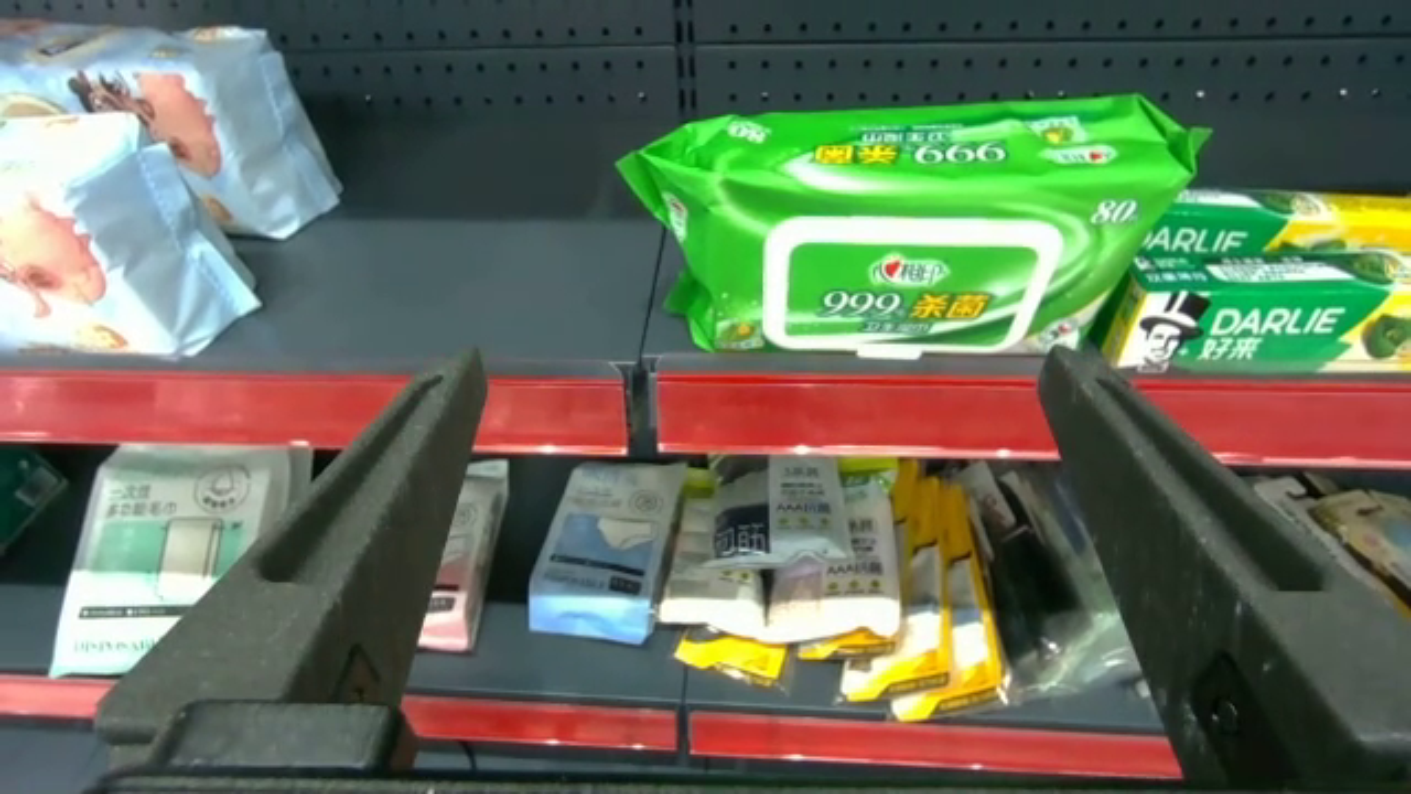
[request] The green wipes pack at (898, 232): how long, in cm? Round it. Digits only.
[reply] 18
[request] Please work out how wide the green wipes pack at (898, 232) is. Report lengths in cm. Round it. Digits only.
[reply] 10
[request] Could you figure out which of the pale blue pack at (596, 576) and the green wipes pack at (898, 232) is farther away?
[reply] pale blue pack
[request] I'd like to know the distance between the pale blue pack at (596, 576) and the green wipes pack at (898, 232). Report lengths in cm. Round it. Digits only.
[reply] 50
